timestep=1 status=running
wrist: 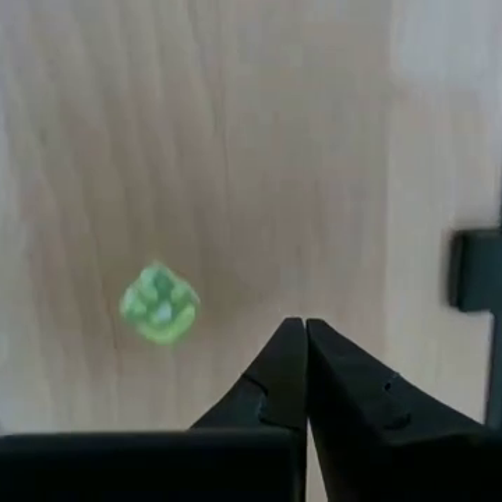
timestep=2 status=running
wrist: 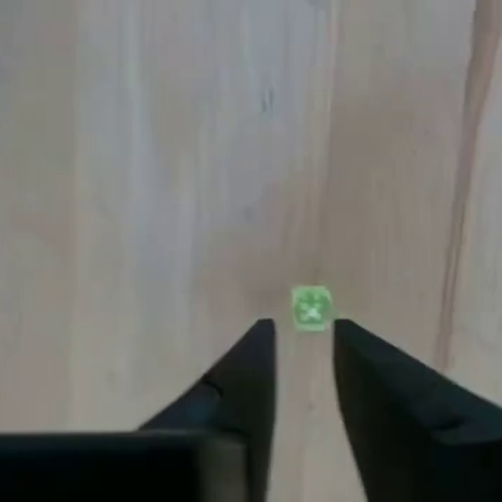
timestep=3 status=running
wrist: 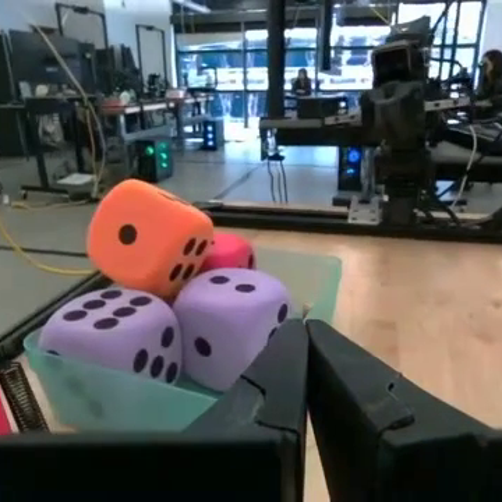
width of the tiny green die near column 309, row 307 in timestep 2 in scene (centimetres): 1.5
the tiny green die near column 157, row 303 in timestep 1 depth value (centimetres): 11.2
